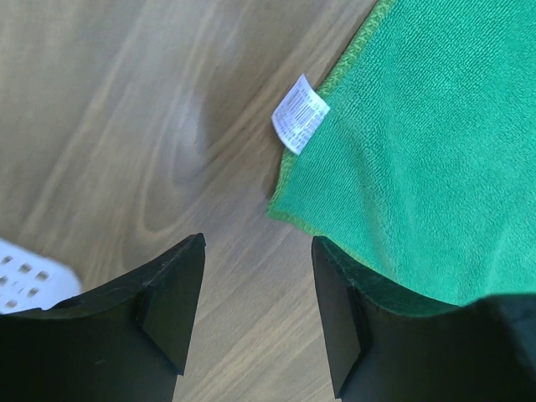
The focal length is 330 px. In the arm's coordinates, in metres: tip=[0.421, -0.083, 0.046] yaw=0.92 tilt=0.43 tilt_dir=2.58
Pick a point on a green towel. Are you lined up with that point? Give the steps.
Green towel: at (414, 175)
Going straight down, the gripper lands at: (261, 211)
Offset right in the image ≈ 0.077 m
Offset up in the image ≈ 0.021 m
Image right, in the arm's axes = (cos(yaw), sin(yaw)) = (cos(0.92), sin(0.92)) = (0.606, 0.796)
Image up, in the arm's axes = (-sin(yaw), cos(yaw)) = (-0.796, 0.606)
Move = offset right · image right + offset up · image up = 0.077 · (0.606, 0.796) + 0.021 · (-0.796, 0.606) = (0.030, 0.074) m
New position = tip + move = (0.421, -0.083) + (0.030, 0.074) = (0.451, -0.009) m
Length of the move = √(0.030² + 0.074²) = 0.080 m
Lined up (within 0.02 m)? 0.080 ≥ 0.02, so no
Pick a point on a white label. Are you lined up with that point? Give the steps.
White label: at (302, 109)
Going straight down, the gripper lands at: (261, 211)
Offset right in the image ≈ 0.020 m
Offset up in the image ≈ 0.054 m
Image right, in the arm's axes = (cos(yaw), sin(yaw)) = (cos(0.92), sin(0.92)) = (0.606, 0.796)
Image up, in the arm's axes = (-sin(yaw), cos(yaw)) = (-0.796, 0.606)
Move = offset right · image right + offset up · image up = 0.020 · (0.606, 0.796) + 0.054 · (-0.796, 0.606) = (-0.031, 0.049) m
New position = tip + move = (0.421, -0.083) + (-0.031, 0.049) = (0.390, -0.034) m
Length of the move = √((-0.031)² + 0.049²) = 0.058 m
Lined up (within 0.02 m)? 0.058 ≥ 0.02, so no
